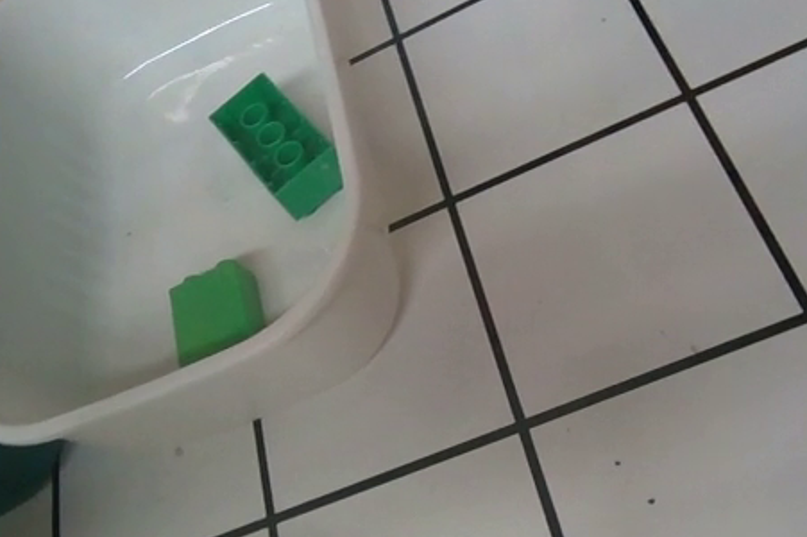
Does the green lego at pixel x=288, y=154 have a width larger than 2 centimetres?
yes

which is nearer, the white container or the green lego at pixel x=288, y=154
Pretty sure it's the green lego.

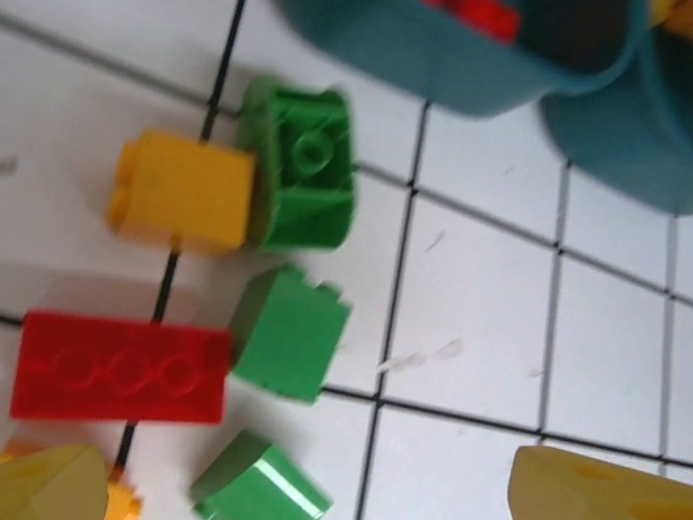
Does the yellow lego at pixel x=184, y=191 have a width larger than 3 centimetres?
yes

